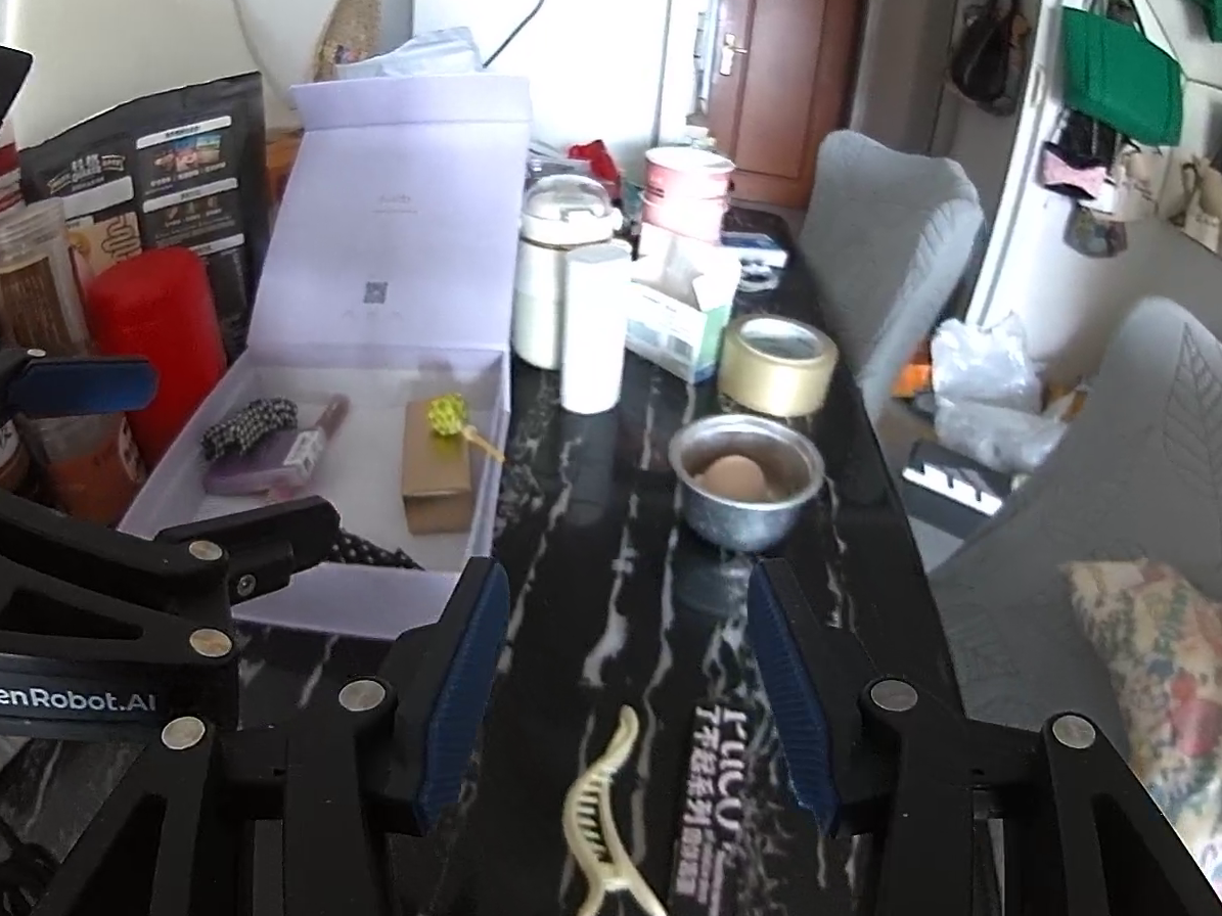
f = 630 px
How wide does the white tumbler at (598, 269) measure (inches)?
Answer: About 1.9 in.
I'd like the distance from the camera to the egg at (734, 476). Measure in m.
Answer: I'd say 0.405 m.
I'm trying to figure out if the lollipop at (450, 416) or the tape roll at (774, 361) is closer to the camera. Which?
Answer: The lollipop is nearer the lens.
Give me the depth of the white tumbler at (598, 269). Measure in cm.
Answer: The camera is 44.8 cm from the white tumbler at (598, 269).
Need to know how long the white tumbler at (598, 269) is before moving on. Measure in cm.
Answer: Approximately 13.6 cm.
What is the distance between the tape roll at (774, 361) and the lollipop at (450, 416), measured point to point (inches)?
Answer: Approximately 10.6 in.
